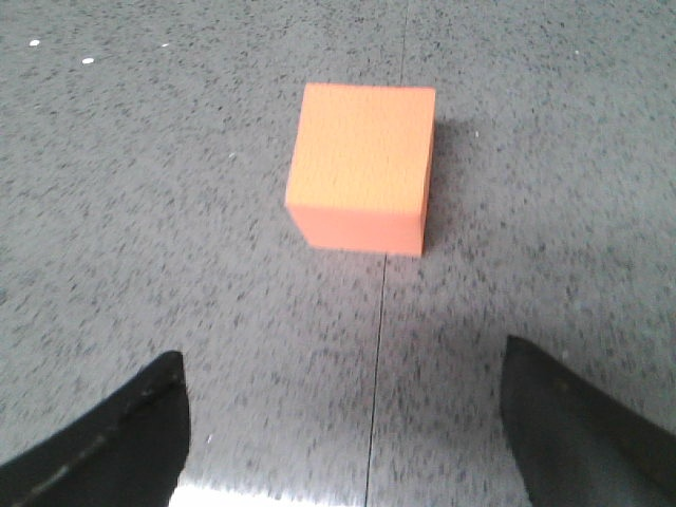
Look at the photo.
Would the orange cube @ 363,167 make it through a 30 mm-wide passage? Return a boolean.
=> False
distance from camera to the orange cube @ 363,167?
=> About 0.227 m from the camera.
